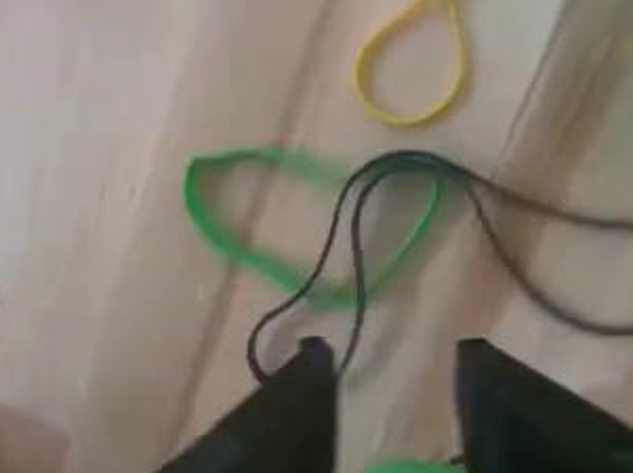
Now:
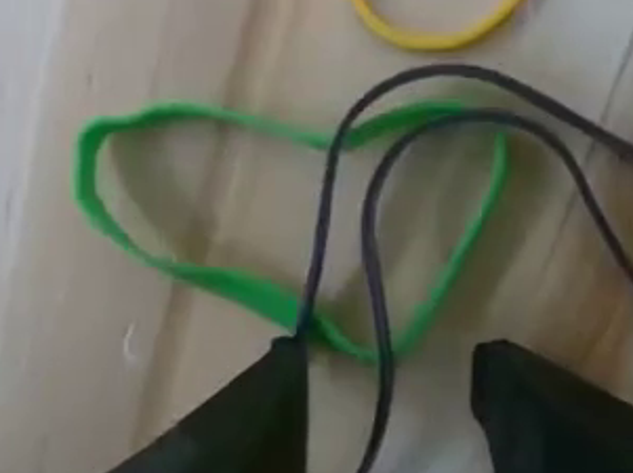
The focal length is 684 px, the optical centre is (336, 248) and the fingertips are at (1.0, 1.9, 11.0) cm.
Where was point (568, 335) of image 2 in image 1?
[469, 296]
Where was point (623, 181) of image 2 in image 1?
[504, 211]
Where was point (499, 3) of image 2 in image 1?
[439, 101]
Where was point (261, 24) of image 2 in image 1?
[301, 95]
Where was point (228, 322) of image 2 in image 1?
[263, 285]
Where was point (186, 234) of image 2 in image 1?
[241, 228]
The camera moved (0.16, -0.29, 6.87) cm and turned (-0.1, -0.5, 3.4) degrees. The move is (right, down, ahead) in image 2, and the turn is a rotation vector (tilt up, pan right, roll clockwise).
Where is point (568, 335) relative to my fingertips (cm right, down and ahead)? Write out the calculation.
Match in image 1: (469, 296)
Lens distortion: small
Corrected for the turn = (469, 296) rotated by (0.1, 0.5, -3.4) degrees = (478, 287)
Disparity in x = 478 − 568 = -90 px
Pixels from centre = 478 − 336 = 142 px
Depth = (focal length × move right − pixels from centre × move ahead) ÷ disparity = (684 × 0.16 − 142 × 6.87) ÷ (-90) = (109.44 − 975.54) ÷ (-90) = -866.1 ÷ (-90) = 9.6 cm
Right of the camera = (x − centre x) × depth ÷ focal length = (568 − 336) × 9.6 ÷ 684 = 3.3 cm
Down from the camera = (y − centre y) × depth ÷ focal length = (335 − 248) × 9.6 ÷ 684 = 1.2 cm
From the fingertips = (right, down, depth) − fingertips = (3.3, 1.2, 9.6) − (1.0, 1.9, 11.0) = (2.3, -0.7, -1.4) cm
Is that point where the fingertips would close? maybe
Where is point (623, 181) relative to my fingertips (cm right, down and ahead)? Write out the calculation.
Match in image 1: (504, 211)
Lens distortion: small
Corrected for the turn = (504, 211) rotated by (0.1, 0.5, -3.4) degrees = (508, 200)
Disparity in x = 508 − 623 = -115 px
Pixels from centre = 508 − 336 = 172 px
Depth = (focal length × move right − pixels from centre × move ahead) ÷ disparity = (684 × 0.16 − 172 × 6.87) ÷ (-115) = (109.44 − 1181.64) ÷ (-115) = -1072.2 ÷ (-115) = 9.3 cm
Right of the camera = (x − centre x) × depth ÷ focal length = (623 − 336) × 9.3 ÷ 684 = 3.9 cm
Down from the camera = (y − centre y) × depth ÷ focal length = (181 − 248) × 9.3 ÷ 684 = -0.9 cm
From the fingertips = (right, down, depth) − fingertips = (3.9, -0.9, 9.3) − (1.0, 1.9, 11.0) = (2.9, -2.8, -1.7) cm
Is that point where the fingertips would close? no
